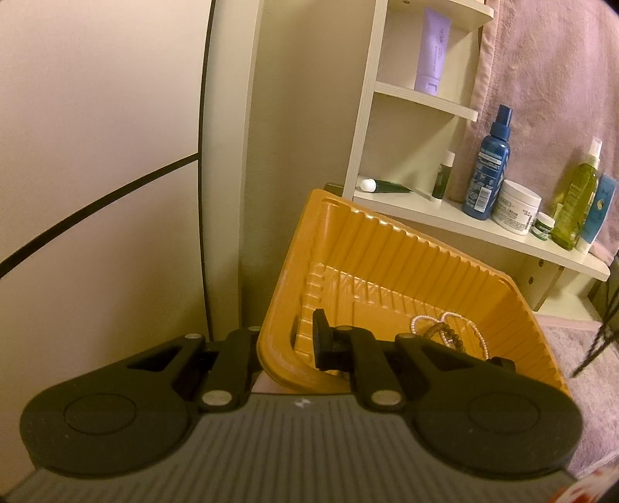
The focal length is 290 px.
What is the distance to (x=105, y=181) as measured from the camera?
0.741ft

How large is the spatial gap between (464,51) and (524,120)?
126 mm

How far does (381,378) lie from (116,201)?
28.8 cm

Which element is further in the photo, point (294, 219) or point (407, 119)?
point (294, 219)

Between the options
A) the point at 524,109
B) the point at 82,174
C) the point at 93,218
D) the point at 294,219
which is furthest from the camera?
the point at 294,219

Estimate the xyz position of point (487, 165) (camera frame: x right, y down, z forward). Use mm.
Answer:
(228, -99, 294)

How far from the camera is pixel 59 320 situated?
0.623ft

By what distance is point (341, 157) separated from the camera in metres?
0.395

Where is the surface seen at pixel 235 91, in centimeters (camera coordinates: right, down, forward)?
(-8.9, -20.4, 33.6)

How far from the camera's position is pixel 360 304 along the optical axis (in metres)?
0.269

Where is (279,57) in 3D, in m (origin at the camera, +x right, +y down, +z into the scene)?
(-0.031, -0.256, 0.333)

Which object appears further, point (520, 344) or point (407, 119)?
point (407, 119)

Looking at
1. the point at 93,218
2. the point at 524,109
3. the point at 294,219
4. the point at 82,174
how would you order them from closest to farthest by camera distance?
1. the point at 82,174
2. the point at 93,218
3. the point at 524,109
4. the point at 294,219

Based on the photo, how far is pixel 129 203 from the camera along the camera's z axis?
267 millimetres

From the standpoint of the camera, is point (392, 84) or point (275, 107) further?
point (275, 107)

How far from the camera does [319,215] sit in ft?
0.838

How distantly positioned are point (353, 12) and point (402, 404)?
1.356 ft

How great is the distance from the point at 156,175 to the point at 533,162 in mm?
505

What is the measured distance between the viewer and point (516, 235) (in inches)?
12.22

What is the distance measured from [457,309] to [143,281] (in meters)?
0.384

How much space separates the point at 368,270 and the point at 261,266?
0.262 meters

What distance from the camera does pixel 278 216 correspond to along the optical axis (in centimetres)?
46.3

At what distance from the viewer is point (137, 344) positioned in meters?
0.320
